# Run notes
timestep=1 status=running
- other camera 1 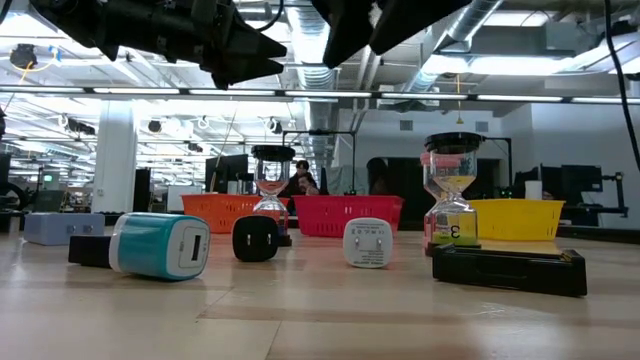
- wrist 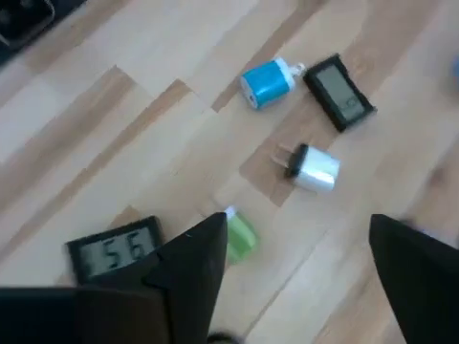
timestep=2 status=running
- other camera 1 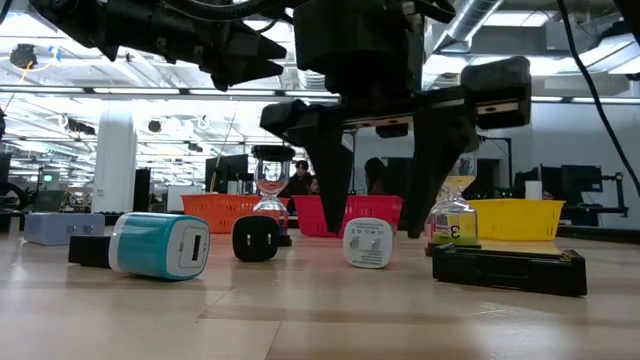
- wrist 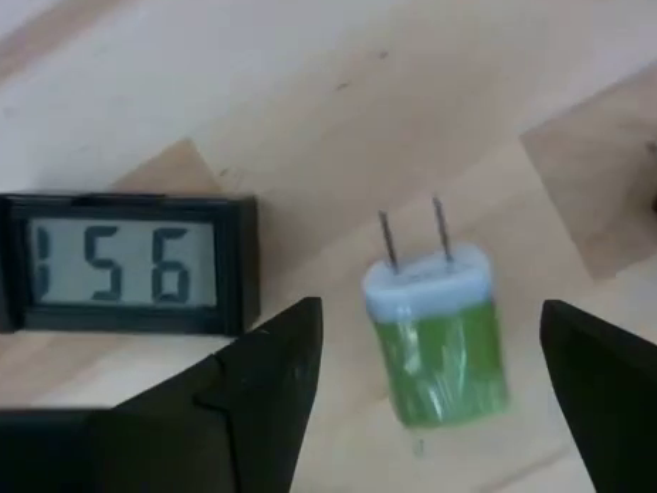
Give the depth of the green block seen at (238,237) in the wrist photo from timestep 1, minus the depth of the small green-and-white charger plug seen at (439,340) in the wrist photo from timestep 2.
13.7 cm

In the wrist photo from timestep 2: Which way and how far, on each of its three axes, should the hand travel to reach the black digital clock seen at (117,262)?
7.7 cm left, 1.1 cm up, 0.7 cm forward

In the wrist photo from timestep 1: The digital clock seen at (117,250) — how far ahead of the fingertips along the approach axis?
8.8 cm

